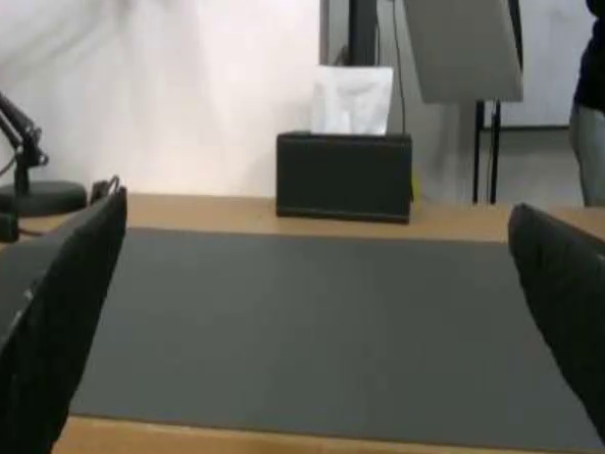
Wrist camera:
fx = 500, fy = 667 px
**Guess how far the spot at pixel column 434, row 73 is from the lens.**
Approx. 2.08 m.

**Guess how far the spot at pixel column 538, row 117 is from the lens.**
Approx. 2.61 m.

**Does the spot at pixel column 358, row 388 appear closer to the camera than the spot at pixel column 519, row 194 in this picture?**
Yes.

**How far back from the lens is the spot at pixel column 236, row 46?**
Approx. 0.89 m.

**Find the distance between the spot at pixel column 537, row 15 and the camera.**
Approx. 2.52 m.

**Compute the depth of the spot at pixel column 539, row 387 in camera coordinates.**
Approx. 0.32 m.

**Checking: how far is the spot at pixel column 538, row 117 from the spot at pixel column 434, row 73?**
Approx. 0.86 m.

